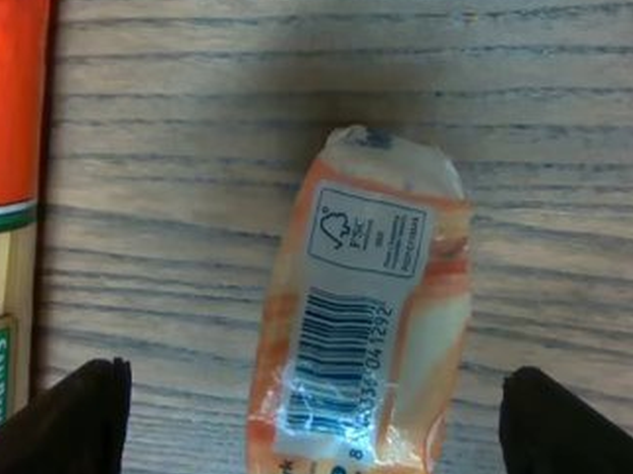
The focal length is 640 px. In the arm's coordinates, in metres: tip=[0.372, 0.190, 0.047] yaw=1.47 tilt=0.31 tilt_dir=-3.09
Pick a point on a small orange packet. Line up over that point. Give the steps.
Small orange packet: at (360, 329)
Spot straight below the gripper: (313, 394)
Error right in the image ≈ 0.007 m
Error up in the image ≈ 0.011 m
Image right, in the arm's axes = (cos(yaw), sin(yaw)) = (cos(1.47), sin(1.47)) = (0.101, 0.995)
Image up, in the arm's axes = (-sin(yaw), cos(yaw)) = (-0.995, 0.101)
Move = error right · image right + error up · image up = 0.007 · (0.101, 0.995) + 0.011 · (-0.995, 0.101) = (-0.010, 0.008) m
Goal = tip + move = (0.372, 0.190) + (-0.010, 0.008) = (0.362, 0.198) m
Distance to move = √((-0.010)² + 0.008²) = 0.013 m
Lined up before the move (within 0.02 m)? 0.013 < 0.02, so yes
